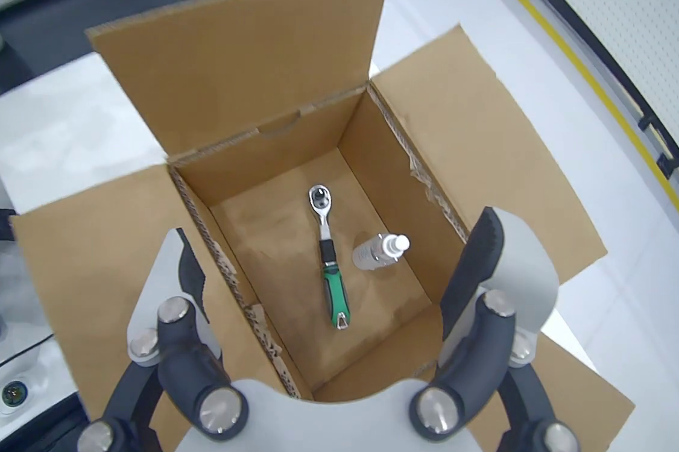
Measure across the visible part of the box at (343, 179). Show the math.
Actual span: about 47.9 cm
Edge pixels: (29, 269), (531, 126)
Span in pixels = sqrt((531 - 29)^2 + (269 - 126)^2) = 522 px
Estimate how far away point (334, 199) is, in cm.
45.5
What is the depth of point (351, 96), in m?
0.343
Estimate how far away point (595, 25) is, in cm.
165.1
